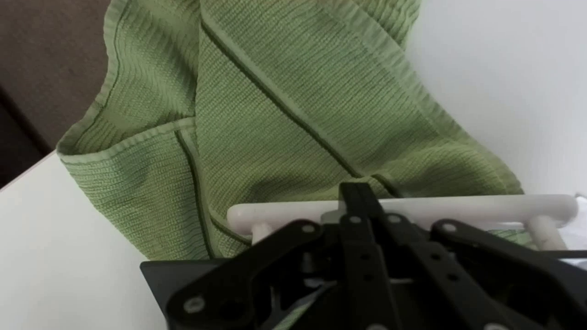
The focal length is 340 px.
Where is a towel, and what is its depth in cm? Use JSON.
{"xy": [284, 119], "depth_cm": 21.2}
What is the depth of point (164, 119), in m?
0.227
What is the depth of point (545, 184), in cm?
23.4
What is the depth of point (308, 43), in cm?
19.5
